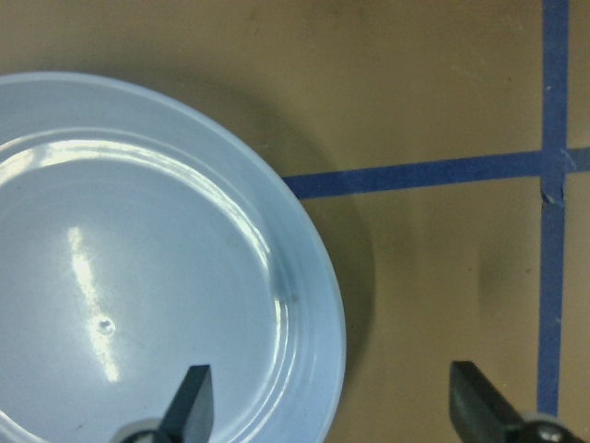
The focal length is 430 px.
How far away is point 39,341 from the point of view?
0.183 metres

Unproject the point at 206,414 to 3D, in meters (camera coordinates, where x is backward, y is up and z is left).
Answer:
(-0.138, -0.062, 0.029)

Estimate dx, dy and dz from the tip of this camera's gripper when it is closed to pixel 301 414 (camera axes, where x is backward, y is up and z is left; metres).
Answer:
(-0.019, -0.023, 0.010)

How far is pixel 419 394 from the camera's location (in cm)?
19.2

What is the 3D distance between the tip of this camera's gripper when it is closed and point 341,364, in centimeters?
0.8

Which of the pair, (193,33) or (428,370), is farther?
(428,370)

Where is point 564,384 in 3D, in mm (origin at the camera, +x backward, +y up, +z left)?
(-192, -73, -120)

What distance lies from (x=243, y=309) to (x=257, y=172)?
6.2 cm

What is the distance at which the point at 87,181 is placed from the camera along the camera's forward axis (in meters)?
0.169

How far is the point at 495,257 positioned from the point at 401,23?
101 millimetres

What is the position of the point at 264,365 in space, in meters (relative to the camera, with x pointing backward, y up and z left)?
(-0.184, -0.062, 0.014)

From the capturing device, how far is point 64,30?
16.1cm

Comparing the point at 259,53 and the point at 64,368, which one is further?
the point at 64,368

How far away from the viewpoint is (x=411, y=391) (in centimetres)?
19.2

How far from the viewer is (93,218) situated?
0.172 meters

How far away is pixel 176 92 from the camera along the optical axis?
166mm

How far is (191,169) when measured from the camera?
0.165m

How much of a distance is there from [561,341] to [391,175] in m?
0.107

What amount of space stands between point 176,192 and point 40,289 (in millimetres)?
72

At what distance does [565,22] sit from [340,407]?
18.2cm

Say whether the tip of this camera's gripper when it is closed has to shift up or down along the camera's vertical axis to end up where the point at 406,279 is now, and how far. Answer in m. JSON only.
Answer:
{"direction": "up", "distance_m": 0.033}

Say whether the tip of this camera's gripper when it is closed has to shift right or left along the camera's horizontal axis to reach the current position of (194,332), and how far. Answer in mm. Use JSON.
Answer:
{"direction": "left", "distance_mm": 55}

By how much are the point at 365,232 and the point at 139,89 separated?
0.330 ft

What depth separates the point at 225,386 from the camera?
0.186 metres
